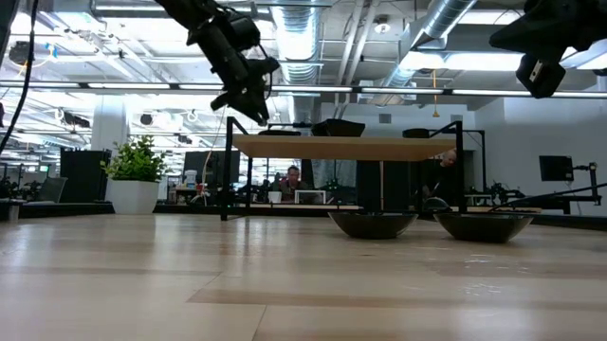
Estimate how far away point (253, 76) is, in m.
0.582
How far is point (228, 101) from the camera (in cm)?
66.2
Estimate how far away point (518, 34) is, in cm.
35.2
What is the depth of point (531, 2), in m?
0.411
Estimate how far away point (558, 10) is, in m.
0.343
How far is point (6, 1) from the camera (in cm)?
40.9
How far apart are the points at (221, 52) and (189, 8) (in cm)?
9.2
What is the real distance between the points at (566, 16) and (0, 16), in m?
0.685
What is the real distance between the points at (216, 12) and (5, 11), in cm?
30.9
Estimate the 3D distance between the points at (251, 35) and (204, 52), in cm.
11.2
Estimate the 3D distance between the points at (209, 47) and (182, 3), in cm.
8.5
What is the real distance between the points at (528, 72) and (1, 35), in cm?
72.0
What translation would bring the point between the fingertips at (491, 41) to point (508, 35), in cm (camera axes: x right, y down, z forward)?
1.2, -0.1, -1.3
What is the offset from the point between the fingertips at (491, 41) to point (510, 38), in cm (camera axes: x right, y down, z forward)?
1.4, 0.2, -1.3
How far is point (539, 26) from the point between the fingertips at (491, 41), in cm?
4.6
